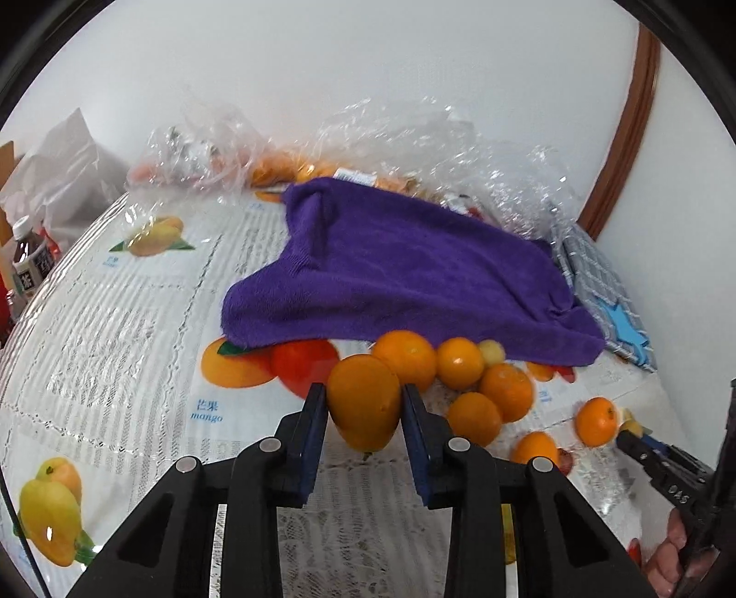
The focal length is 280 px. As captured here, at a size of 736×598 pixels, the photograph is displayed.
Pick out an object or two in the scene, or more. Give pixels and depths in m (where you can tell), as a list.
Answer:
- tablecloth (115, 331)
- oval orange fruit (365, 401): 0.105 m
- purple towel (405, 276): 0.251 m

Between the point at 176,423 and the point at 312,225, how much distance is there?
6.75 inches

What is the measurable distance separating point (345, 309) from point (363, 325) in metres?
0.02

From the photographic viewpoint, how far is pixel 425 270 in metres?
0.27

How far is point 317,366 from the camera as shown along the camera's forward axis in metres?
0.16

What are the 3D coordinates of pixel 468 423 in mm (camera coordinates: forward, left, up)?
(137, -56, -56)

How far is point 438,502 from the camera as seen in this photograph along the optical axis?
0.07 meters

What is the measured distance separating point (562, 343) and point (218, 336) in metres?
0.28

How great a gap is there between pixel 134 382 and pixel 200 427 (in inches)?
1.98

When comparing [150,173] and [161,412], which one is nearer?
[161,412]

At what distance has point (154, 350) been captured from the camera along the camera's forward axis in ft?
0.44

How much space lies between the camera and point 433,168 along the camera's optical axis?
15.51 inches

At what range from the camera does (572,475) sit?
0.14m

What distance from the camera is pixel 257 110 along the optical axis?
33.7 centimetres

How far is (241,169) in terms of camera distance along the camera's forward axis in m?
0.27

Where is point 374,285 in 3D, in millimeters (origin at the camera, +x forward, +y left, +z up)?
(172, -7, 20)

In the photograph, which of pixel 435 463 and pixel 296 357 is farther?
pixel 296 357

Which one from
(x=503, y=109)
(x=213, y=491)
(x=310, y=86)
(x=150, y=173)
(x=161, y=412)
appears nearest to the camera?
(x=213, y=491)
